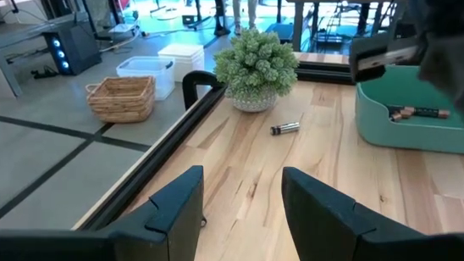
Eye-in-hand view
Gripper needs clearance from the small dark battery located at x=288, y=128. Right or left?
Left.

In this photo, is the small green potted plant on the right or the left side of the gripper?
Right.

